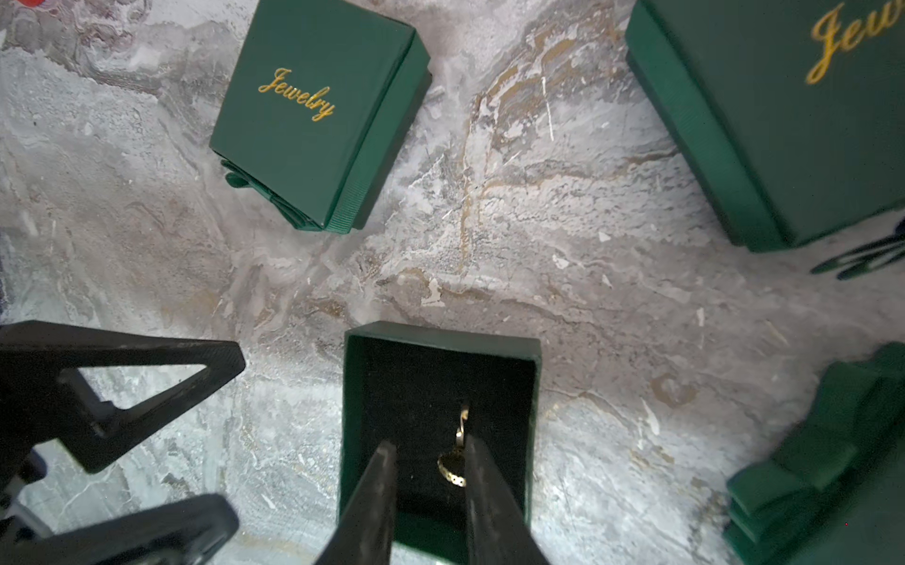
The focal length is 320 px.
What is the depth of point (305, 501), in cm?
18.5
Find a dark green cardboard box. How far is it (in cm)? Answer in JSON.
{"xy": [331, 77], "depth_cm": 13.8}
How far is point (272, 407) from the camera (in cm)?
19.4
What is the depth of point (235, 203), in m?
0.204
